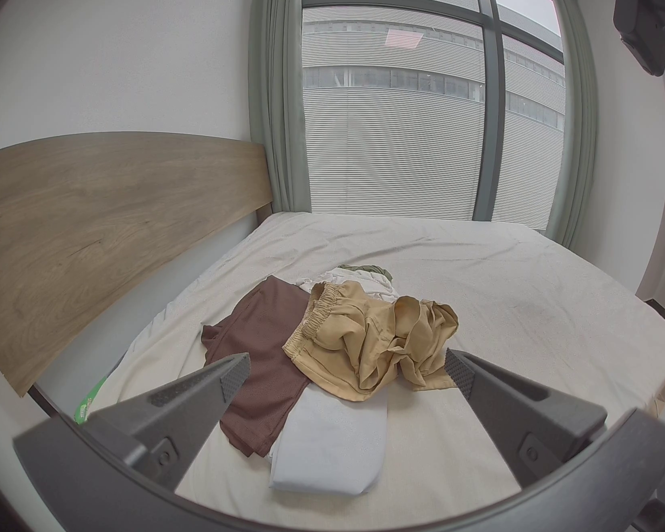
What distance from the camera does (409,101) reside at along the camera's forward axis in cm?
112.8

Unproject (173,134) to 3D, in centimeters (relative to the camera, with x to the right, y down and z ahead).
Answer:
(-53.1, -42.0, 50.9)

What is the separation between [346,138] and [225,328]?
1.383m

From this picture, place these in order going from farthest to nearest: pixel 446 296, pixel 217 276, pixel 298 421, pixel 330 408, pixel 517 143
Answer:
pixel 517 143 → pixel 217 276 → pixel 446 296 → pixel 330 408 → pixel 298 421

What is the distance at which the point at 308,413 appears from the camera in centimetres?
27.6

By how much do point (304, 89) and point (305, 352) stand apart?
1578 mm

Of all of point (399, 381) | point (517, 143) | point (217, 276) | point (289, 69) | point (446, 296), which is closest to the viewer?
point (399, 381)

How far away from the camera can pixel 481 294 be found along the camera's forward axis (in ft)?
1.817

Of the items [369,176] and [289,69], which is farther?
[369,176]

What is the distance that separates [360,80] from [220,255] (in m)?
1.407

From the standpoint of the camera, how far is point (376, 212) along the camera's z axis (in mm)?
1491

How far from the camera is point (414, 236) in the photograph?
99.5 centimetres

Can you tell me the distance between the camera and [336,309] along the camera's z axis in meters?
0.362

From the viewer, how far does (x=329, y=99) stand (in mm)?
1170

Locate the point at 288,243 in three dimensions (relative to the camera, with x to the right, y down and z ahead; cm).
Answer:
(-19.4, -9.6, 89.6)

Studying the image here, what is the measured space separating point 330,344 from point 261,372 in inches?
4.98

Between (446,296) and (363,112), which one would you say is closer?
(446,296)

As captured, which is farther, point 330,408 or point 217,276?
point 217,276

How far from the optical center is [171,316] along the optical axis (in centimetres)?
46.3

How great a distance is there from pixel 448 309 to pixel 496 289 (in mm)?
327

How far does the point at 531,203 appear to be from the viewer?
1.254 metres

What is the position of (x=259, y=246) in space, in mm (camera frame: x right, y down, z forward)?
(-312, -81, 868)

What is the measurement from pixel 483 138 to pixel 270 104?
154.1 cm
